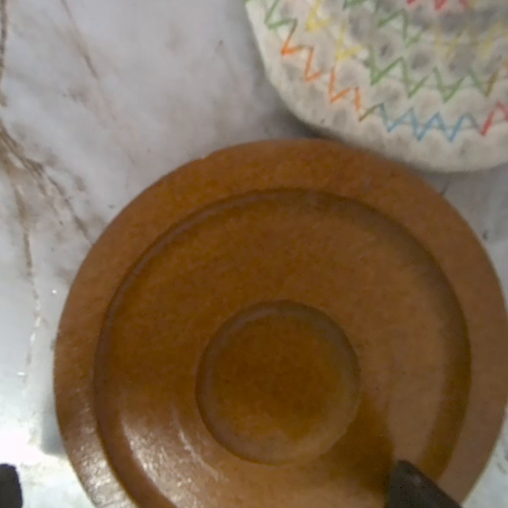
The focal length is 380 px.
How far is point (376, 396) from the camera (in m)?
0.10
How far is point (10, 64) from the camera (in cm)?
8.9
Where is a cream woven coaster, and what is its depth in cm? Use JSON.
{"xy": [477, 41], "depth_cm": 8.3}
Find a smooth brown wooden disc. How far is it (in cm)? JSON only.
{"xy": [282, 367], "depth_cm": 9.5}
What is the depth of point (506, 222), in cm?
9.5
